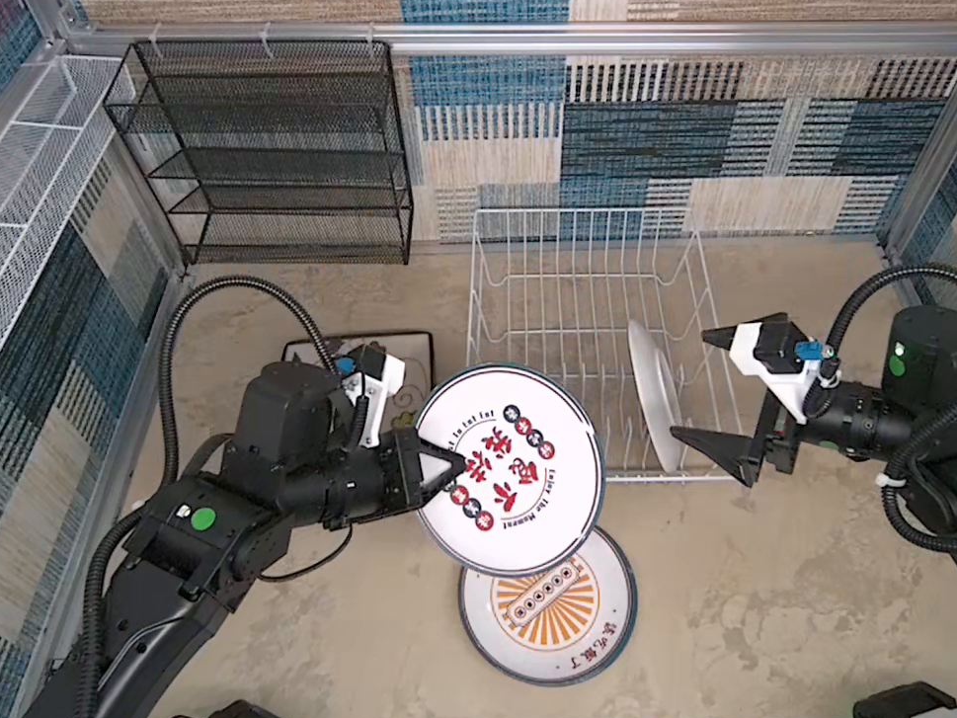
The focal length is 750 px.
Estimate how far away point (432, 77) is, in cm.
103.0
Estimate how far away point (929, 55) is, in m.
1.018
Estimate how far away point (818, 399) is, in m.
0.577
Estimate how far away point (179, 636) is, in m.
0.456
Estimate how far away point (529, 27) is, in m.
0.969
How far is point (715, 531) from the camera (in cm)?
92.7
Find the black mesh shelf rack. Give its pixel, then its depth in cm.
(257, 152), 111.7 cm
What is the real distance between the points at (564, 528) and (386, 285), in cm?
59.4
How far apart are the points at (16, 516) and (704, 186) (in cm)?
103.3
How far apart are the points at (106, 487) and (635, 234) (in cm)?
83.2
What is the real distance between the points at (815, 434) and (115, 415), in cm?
94.6
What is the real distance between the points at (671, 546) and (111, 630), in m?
0.650
